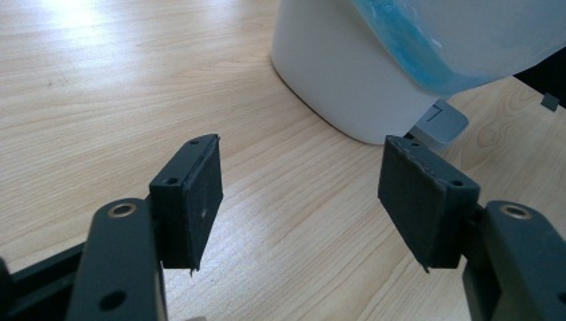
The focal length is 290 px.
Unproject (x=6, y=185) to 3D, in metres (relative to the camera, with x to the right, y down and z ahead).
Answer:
(-0.168, 0.015, 0.175)

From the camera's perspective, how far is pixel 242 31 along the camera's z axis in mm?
346

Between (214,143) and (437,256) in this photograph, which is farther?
(214,143)

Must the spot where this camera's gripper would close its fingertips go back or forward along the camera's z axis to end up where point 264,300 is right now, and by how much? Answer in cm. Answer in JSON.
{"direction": "forward", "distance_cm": 6.3}

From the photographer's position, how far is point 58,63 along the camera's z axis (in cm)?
24.5

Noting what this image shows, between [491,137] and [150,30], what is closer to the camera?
[150,30]

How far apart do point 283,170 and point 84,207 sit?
13.7 cm

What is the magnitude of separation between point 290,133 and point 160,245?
0.633 feet

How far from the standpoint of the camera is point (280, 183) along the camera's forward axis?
225 mm

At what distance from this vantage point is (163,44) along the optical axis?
0.967 ft

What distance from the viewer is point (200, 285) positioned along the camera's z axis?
6.59 inches

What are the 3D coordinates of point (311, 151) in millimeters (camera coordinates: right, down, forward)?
(25, -8, 253)

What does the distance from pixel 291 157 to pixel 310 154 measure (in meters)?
0.018

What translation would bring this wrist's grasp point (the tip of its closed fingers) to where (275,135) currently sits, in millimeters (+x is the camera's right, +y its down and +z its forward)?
(-11, -17, 147)

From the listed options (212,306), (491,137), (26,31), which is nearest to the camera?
(212,306)

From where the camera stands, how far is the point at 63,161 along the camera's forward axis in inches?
7.60

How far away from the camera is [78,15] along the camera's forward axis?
29.1 centimetres

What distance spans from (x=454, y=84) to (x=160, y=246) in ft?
0.700

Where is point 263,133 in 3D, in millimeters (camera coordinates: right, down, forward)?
(-17, -24, 253)

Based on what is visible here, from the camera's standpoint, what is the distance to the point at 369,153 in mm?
269

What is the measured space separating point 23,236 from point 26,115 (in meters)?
0.096

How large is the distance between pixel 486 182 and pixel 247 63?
0.887ft

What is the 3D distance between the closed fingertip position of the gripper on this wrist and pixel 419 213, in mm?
47

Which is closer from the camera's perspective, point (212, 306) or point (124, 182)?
point (212, 306)

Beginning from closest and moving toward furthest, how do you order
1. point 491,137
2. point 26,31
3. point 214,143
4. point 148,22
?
1. point 214,143
2. point 26,31
3. point 148,22
4. point 491,137

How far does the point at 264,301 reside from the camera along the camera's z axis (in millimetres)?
171

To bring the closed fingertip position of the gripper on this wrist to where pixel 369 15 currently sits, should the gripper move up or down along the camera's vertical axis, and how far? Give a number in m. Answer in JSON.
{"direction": "up", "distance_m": 0.090}
